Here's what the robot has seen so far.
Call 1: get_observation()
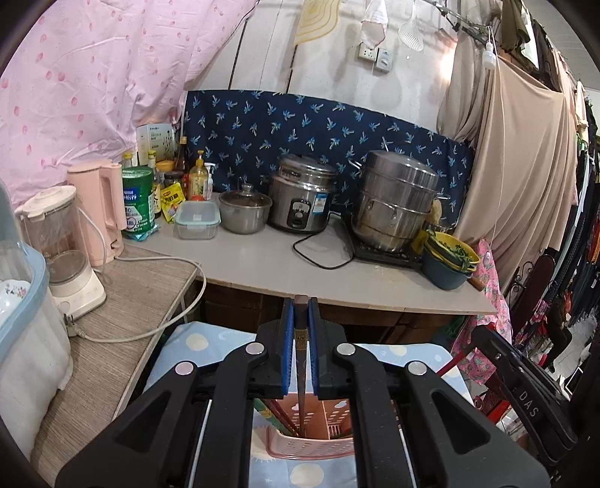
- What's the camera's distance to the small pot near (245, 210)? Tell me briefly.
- The depth of the small pot near (245, 210) is 72.4 cm.
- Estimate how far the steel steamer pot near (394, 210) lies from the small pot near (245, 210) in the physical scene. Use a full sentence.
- The 3D distance between the small pot near (245, 210) and the steel steamer pot near (394, 210) comes to 47.1 cm.
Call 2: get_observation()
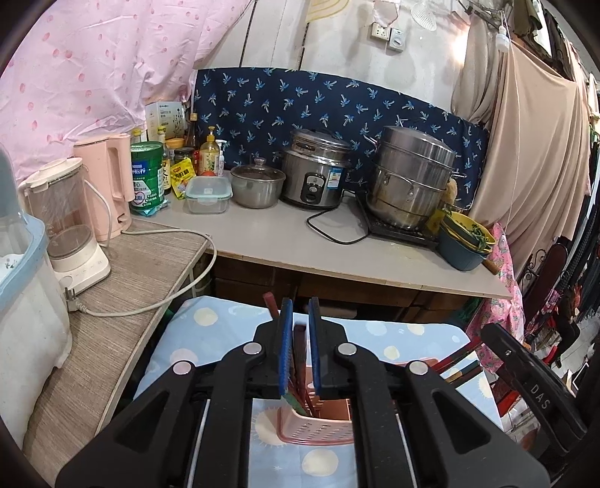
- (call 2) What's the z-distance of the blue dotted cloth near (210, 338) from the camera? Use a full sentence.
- The camera is separated from the blue dotted cloth near (210, 338) by 36.1 cm.
